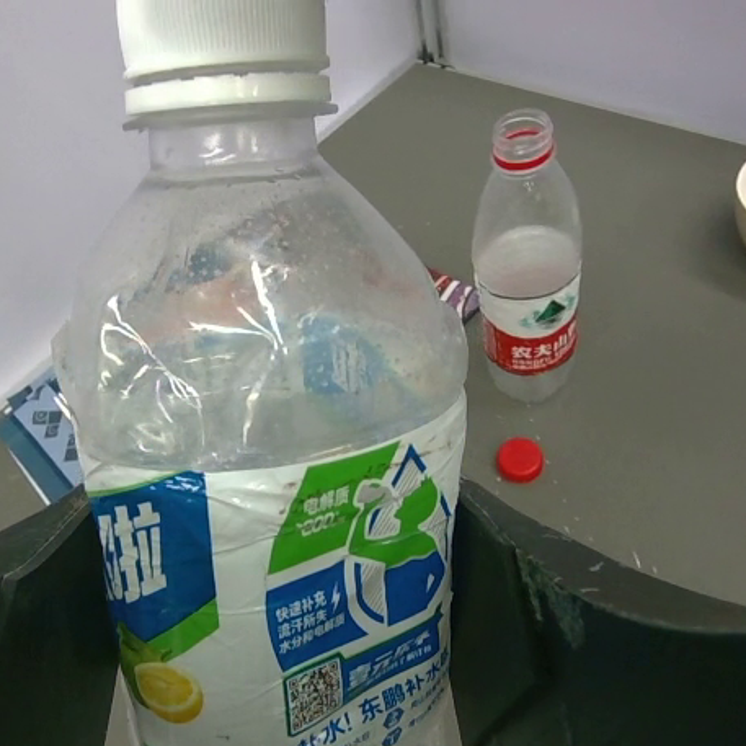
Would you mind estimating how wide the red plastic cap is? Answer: 31 millimeters
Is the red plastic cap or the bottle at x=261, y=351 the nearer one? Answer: the bottle
